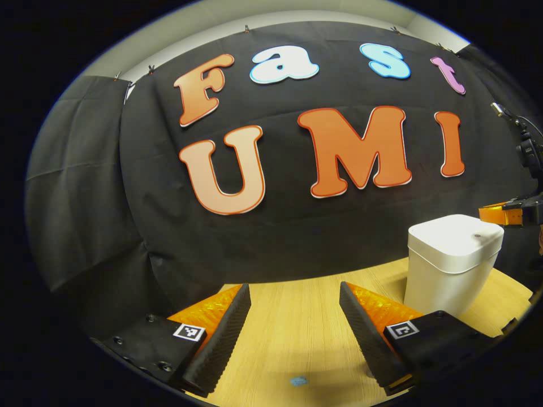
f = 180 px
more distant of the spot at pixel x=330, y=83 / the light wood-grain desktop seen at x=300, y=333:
the spot at pixel x=330, y=83
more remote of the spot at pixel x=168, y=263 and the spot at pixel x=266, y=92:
the spot at pixel x=168, y=263
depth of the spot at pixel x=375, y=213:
516 millimeters
